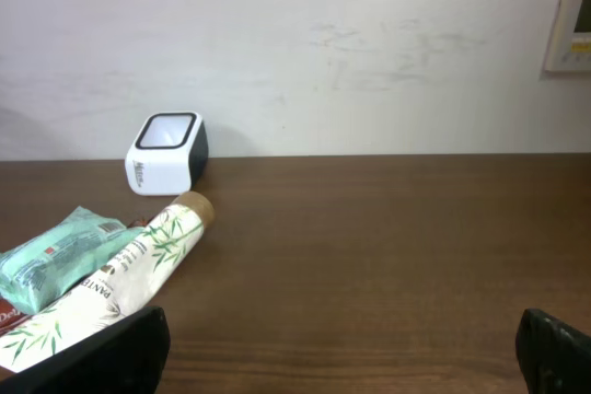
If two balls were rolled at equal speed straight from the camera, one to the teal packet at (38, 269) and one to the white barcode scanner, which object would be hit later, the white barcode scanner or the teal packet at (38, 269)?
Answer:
the white barcode scanner
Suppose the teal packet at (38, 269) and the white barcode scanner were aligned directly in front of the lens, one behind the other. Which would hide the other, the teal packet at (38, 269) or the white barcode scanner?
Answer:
the teal packet
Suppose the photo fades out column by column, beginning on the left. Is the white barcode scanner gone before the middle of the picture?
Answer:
yes
